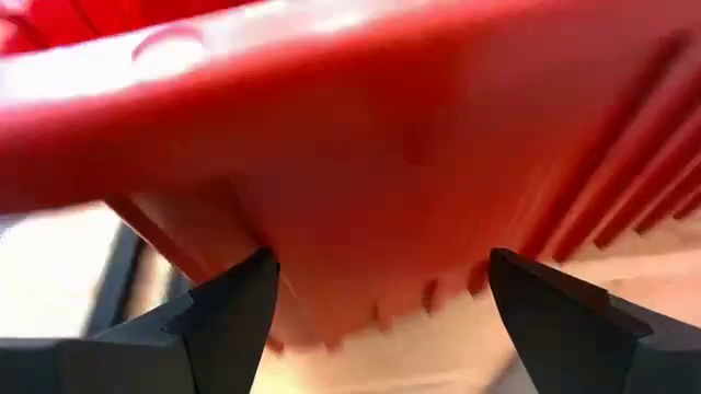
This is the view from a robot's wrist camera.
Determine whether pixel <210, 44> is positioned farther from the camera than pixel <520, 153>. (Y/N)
N
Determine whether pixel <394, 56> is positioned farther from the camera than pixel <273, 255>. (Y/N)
N
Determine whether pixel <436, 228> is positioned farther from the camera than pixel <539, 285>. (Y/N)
Y
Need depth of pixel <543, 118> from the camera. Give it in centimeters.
8.7
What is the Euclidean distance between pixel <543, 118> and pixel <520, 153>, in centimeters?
1.2
